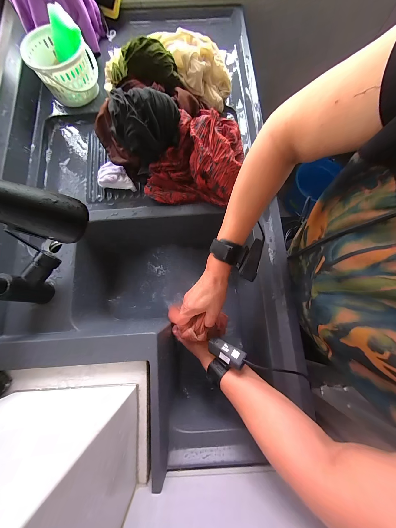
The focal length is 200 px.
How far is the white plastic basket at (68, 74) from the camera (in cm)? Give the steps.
Endpoints: (35, 29), (95, 99)
Physical span ≈ 22.6 cm
Span in the image = √((95 - 35)² + (99 - 29)²) = 92 px
Distance from the camera = focal length · physical span / span in the image = 200 · 22.6 / 92 = 49.1 cm
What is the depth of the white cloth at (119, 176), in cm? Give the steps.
Endpoints: (96, 180), (131, 180)
Physical span ≈ 8.4 cm
Span in the image = 131 - 96 = 35 px
Distance from the camera = focal length · physical span / span in the image = 200 · 8.4 / 35 = 48.0 cm
